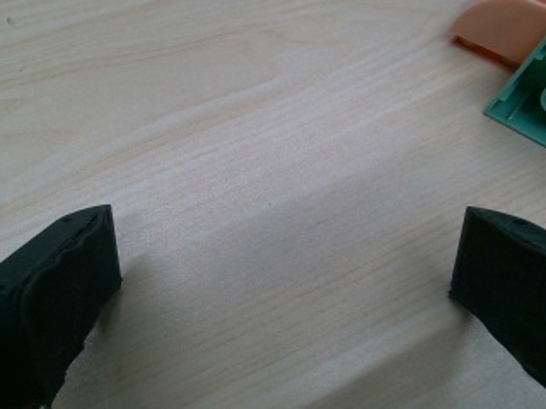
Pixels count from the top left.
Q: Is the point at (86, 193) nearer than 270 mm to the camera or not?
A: Yes.
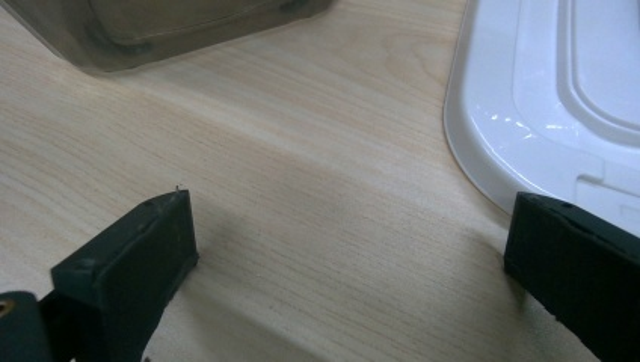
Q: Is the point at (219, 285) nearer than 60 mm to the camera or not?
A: No.
